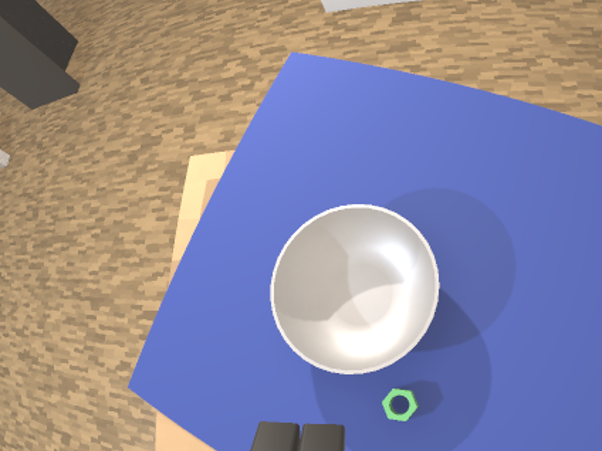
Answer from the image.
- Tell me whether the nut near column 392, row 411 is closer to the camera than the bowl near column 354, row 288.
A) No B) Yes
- B) Yes
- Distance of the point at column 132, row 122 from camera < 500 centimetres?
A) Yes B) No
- A) Yes
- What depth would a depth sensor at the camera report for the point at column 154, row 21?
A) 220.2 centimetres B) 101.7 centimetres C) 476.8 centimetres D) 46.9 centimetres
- A) 220.2 centimetres
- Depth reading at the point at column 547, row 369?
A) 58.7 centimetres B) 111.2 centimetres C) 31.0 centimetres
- C) 31.0 centimetres
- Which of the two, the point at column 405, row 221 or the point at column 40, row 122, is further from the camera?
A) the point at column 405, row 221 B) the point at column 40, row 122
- B) the point at column 40, row 122
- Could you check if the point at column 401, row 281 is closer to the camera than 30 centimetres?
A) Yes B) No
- B) No
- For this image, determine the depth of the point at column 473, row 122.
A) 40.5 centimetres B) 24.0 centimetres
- A) 40.5 centimetres
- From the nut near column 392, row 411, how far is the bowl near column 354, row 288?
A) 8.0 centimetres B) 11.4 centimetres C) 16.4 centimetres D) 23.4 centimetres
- B) 11.4 centimetres
